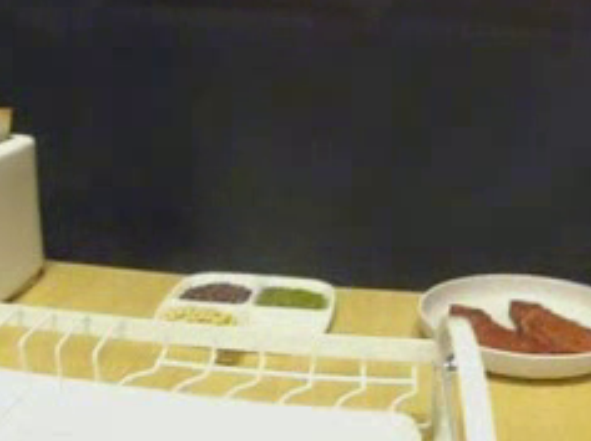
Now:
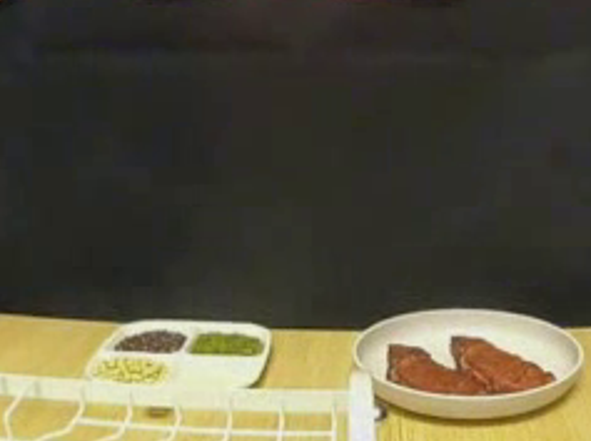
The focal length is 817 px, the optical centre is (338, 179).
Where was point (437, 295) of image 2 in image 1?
[497, 260]
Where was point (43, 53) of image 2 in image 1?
[113, 7]
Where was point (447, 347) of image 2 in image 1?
[507, 310]
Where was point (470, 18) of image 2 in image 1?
out of view
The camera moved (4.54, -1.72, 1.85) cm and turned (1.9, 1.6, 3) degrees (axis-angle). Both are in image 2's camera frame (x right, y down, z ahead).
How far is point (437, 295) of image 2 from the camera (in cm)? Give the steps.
Match in image 1: (497, 260)
Lens distortion: too large to triangulate
Estimated depth ≈ 85.2 cm
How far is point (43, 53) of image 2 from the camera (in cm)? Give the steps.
Match in image 1: (113, 7)
Lens distortion: too large to triangulate
Estimated depth ≈ 86.4 cm
